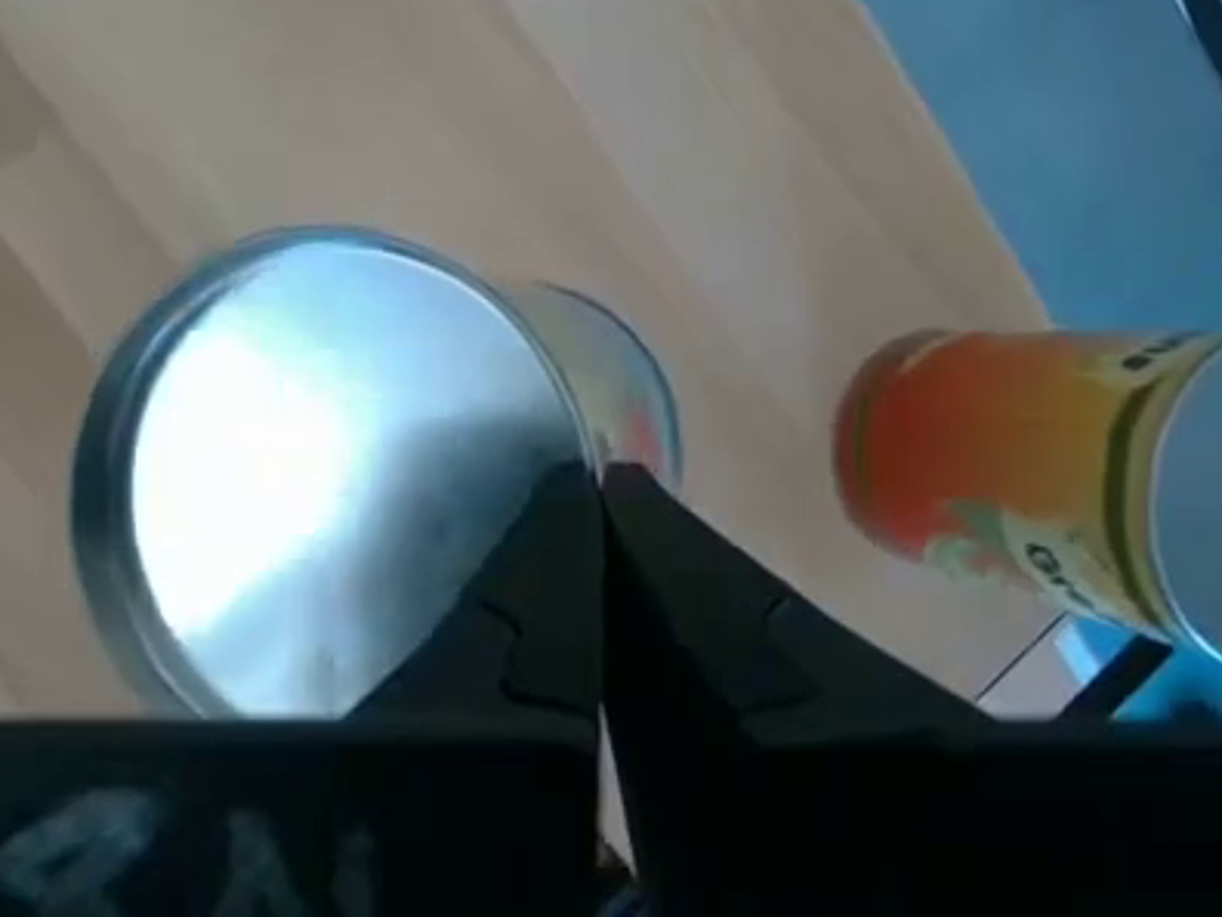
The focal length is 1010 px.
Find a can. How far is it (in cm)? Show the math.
Pixel: (1164, 480)
Endpoints: (1126, 338), (1126, 625)
Span in the image = 625 − 338 = 287 px
True span ≈ 5.8 cm
Distance from the camera = focal length × true span / span in the image = 1010 × 5.8 / 287 = 20.4 cm
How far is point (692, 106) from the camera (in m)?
0.270
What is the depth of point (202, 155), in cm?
24.0
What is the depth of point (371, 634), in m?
0.112
